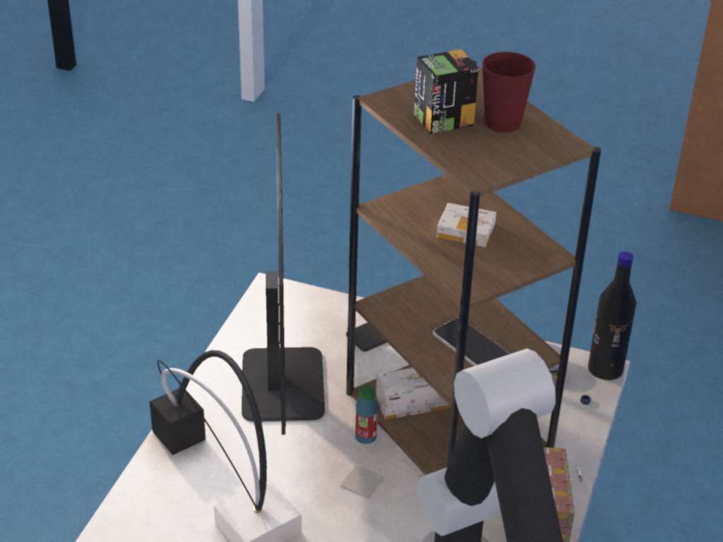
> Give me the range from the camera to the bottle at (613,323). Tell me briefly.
Somewhere near 2.7 meters.
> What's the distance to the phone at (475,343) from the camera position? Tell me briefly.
Estimated at 2.5 meters.
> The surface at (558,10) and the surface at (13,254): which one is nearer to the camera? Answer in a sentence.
That's the surface at (13,254).
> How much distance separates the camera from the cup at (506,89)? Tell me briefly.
2.2 meters or so.
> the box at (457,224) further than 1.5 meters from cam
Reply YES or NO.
YES
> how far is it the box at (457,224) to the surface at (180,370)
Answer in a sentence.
That's roughly 0.6 meters.
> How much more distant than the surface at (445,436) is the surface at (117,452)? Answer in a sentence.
The surface at (117,452) is farther by 1.2 meters.
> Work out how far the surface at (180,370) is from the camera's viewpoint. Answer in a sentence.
I'd say 2.4 meters.
